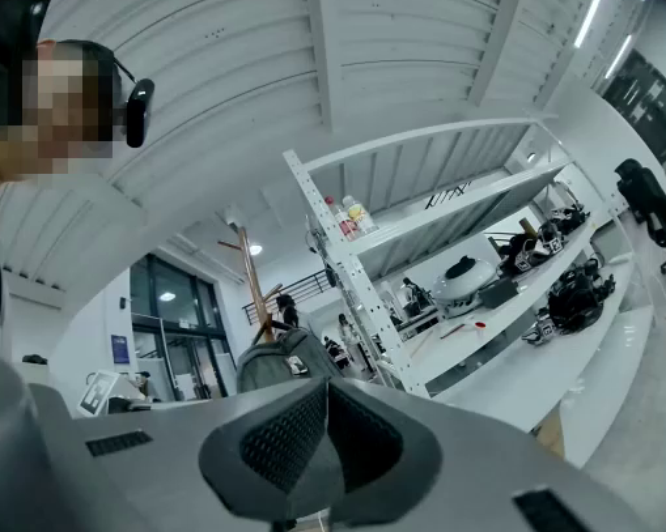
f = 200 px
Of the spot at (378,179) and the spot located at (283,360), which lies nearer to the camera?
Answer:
spot located at (283,360)
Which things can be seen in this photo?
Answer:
A white metal shelving rack with bottles and black equipment, a wooden coat stand with a dark item hanging on it, glass doors, a railing, and a person with a blurred face are visible.
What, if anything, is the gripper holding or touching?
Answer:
Nothing visible.
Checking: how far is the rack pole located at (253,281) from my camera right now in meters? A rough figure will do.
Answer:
0.6
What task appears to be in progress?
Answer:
No clear task is evident.
